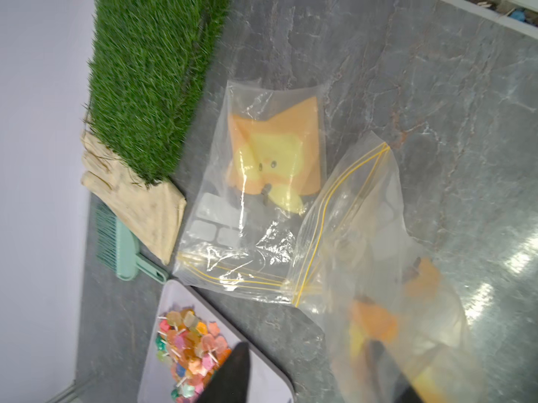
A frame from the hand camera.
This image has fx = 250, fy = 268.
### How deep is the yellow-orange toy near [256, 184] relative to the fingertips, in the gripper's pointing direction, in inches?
approximately 8.7 in

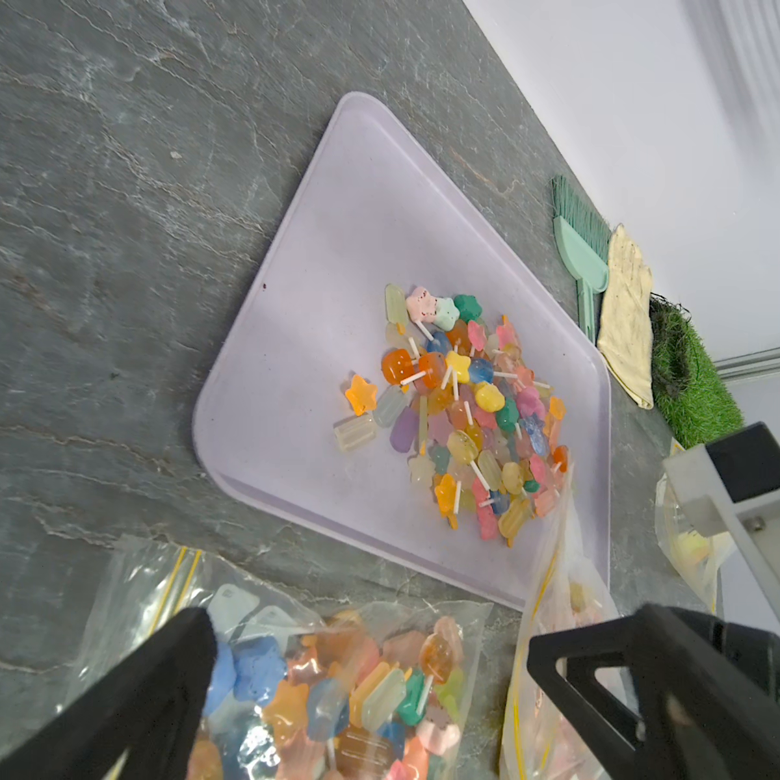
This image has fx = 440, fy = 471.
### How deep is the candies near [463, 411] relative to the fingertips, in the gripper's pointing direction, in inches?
approximately 7.4 in

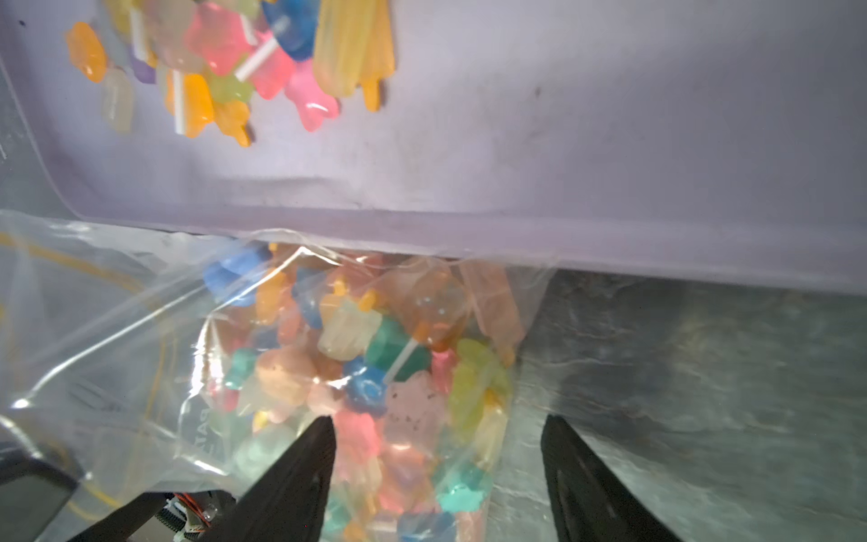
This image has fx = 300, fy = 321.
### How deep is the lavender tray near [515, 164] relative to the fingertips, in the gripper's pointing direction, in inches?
approximately 1.0 in

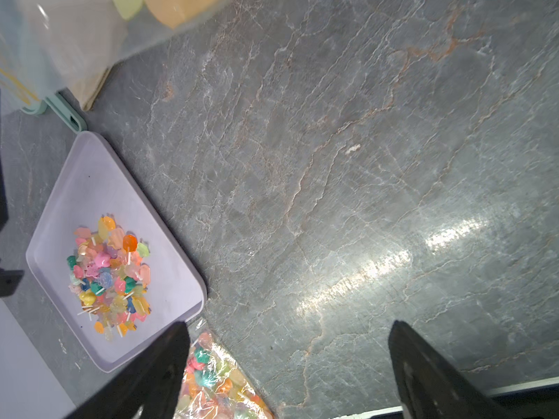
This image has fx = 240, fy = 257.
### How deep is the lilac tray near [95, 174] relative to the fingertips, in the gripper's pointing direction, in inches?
approximately 9.6 in

